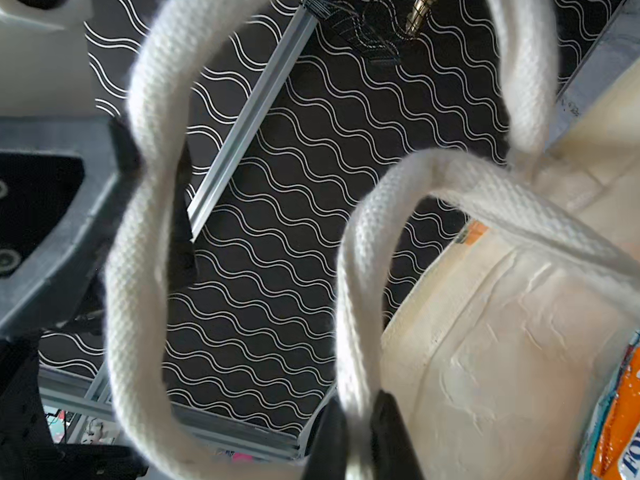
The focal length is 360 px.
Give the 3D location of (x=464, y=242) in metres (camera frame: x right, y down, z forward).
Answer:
(0.068, 0.001, 0.161)

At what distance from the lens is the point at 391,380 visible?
0.604 feet

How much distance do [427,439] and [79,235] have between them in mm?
179

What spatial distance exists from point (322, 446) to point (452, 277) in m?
0.112

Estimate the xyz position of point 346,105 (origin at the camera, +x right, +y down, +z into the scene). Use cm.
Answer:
(4.2, -19.6, 54.0)

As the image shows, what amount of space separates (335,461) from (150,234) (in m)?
0.071

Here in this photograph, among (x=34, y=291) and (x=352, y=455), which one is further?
(x=34, y=291)

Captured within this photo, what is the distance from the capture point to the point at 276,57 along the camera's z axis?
476 millimetres

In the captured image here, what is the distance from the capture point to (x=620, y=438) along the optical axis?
203 mm

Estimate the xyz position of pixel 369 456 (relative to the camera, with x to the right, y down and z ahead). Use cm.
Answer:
(1.1, 4.4, 8.0)

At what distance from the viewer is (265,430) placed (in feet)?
2.519

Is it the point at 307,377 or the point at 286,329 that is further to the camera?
the point at 307,377

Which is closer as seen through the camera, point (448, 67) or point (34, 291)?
point (34, 291)

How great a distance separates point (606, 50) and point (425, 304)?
561 mm

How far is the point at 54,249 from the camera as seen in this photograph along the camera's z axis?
0.106 meters

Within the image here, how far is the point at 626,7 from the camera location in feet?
1.525

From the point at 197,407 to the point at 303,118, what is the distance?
1.748 ft

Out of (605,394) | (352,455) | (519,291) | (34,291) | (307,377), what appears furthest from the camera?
(307,377)

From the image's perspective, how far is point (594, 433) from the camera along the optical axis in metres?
0.214

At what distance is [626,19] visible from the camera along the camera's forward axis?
1.499ft

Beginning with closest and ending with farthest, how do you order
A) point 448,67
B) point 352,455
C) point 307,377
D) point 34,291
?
1. point 352,455
2. point 34,291
3. point 448,67
4. point 307,377

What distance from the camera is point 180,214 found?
115 mm

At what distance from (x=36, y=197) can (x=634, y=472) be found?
12.24 inches
